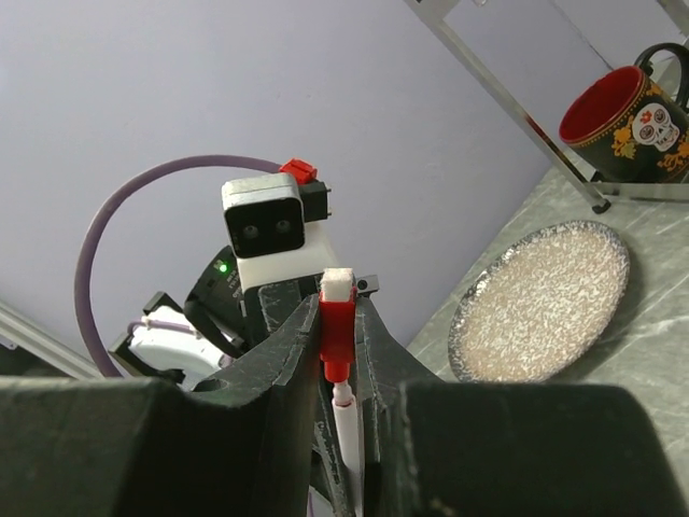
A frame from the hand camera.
Work out whether the surface at (610,337) or the surface at (335,291) is the more distant one. Return JSON.
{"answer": "surface at (610,337)"}
Which is farther out, the surface at (661,369) or the surface at (430,157)? Return JSON.
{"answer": "surface at (430,157)"}
Tell me the distance from the viewpoint to the surface at (342,237). Give it in mm. Return JSON.
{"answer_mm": 766}
In three-dimensional space, how far apart are the surface at (192,371) and the surface at (335,291)? Give it in mm. Return JSON.
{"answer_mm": 362}
Depth estimate for the surface at (128,77), please. Give it in mm. Return JSON.
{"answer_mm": 671}
What's the z-distance of the surface at (192,371) from the camera? Give it in mm. Return JSON.
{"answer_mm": 440}
Say how far the surface at (128,77) is from the surface at (661,369). Give it in mm. Return JSON.
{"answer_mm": 802}
How far is the surface at (342,237) from the surface at (430,157)? Give it in mm. Return JSON.
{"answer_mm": 216}
